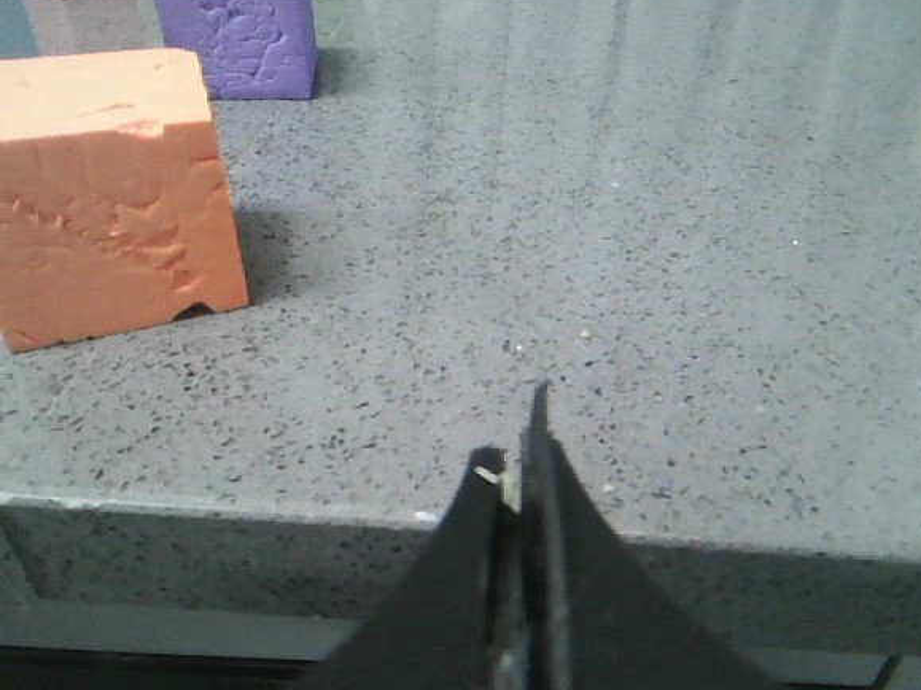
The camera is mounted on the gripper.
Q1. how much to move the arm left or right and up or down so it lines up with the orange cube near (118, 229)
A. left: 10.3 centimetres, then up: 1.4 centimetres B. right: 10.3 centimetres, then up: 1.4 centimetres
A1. A

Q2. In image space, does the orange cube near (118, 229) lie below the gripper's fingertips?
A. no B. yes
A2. A

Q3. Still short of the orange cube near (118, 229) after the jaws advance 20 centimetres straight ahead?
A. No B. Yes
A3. A

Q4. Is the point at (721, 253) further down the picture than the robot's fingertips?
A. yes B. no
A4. B

